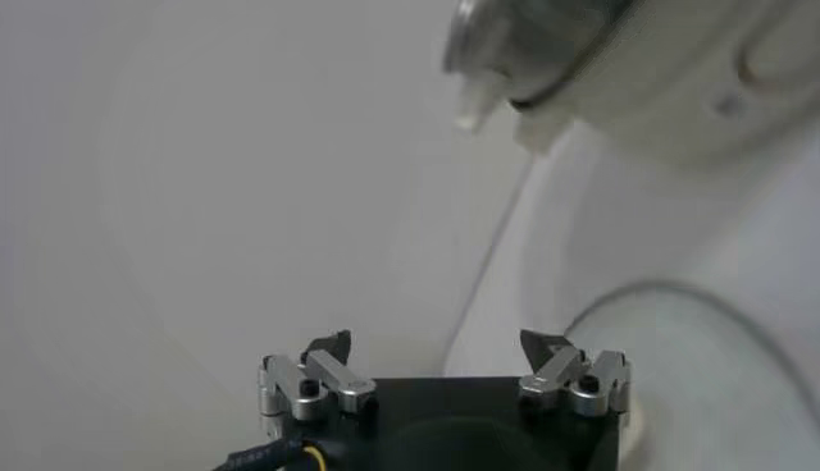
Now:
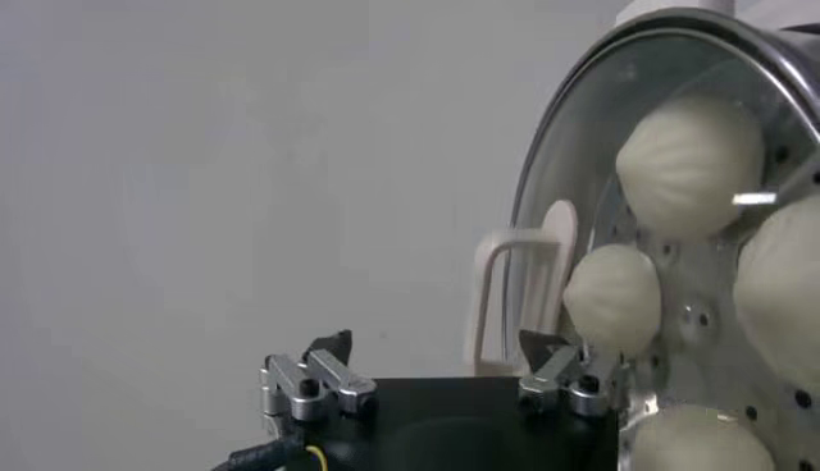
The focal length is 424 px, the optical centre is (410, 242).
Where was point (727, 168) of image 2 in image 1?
out of view
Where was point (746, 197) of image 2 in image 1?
out of view
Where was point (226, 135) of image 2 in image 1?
out of view
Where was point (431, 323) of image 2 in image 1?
[400, 41]
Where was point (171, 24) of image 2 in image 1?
out of view
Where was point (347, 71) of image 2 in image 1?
out of view
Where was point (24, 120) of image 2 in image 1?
out of view
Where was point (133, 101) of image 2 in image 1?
out of view
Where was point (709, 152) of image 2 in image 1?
out of view
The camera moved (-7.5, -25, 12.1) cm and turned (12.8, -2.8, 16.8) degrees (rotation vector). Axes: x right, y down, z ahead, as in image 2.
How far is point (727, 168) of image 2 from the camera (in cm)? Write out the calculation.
Same point in image 1: out of view, so can't triangulate
Depth ≈ 21.1 cm
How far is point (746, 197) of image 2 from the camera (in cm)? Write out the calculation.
Same point in image 1: out of view, so can't triangulate
Depth ≈ 21.4 cm
